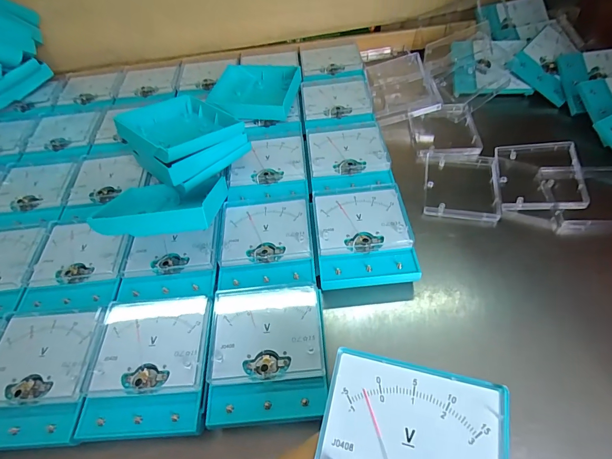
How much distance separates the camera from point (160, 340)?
12.78 inches

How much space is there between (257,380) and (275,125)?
1.124ft

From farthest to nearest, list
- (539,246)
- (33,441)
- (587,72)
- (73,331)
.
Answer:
1. (587,72)
2. (539,246)
3. (73,331)
4. (33,441)

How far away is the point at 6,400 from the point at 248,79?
475 mm

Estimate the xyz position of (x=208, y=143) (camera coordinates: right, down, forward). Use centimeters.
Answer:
(-10.7, -9.4, 39.1)

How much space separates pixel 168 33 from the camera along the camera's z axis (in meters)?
0.63

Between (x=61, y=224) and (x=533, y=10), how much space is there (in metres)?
0.77

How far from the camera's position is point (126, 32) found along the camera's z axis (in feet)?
1.96

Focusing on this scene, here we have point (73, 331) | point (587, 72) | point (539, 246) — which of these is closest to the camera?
point (73, 331)

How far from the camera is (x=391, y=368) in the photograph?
0.715 ft

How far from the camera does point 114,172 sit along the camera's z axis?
464mm

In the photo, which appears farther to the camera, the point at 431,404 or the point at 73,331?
the point at 73,331

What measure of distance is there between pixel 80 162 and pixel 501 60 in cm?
61.5

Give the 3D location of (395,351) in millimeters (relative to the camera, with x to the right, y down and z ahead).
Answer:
(83, 114, 331)

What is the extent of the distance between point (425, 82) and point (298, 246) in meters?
0.34

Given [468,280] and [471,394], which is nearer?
[471,394]

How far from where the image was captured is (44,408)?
0.976 ft

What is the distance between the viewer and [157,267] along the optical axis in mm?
371

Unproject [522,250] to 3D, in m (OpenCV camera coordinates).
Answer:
(0.233, 0.022, 0.385)

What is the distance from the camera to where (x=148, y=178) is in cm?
45.3

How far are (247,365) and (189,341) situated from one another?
2.35 inches

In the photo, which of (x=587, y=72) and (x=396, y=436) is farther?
(x=587, y=72)

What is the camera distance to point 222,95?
0.52 meters
